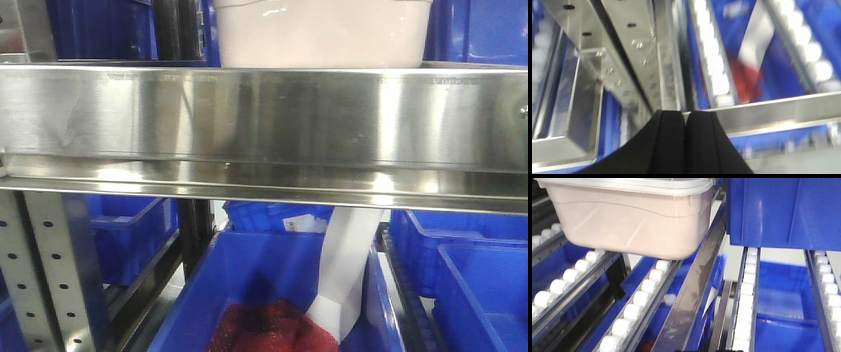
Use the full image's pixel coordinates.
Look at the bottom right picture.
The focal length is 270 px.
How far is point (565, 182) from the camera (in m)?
0.445
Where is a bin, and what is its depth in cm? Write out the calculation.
Location: (630, 220)
Edges: (558, 216), (709, 216)
Apparent size = 709 − 558 = 151 px
Actual size ≈ 28.7 cm
Depth = focal length × actual size ÷ apparent size = 270 × 28.7 ÷ 151 = 51.3 cm
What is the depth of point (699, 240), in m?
0.536
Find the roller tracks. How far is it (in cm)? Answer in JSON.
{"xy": [745, 310], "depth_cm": 42.8}
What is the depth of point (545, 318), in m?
0.417
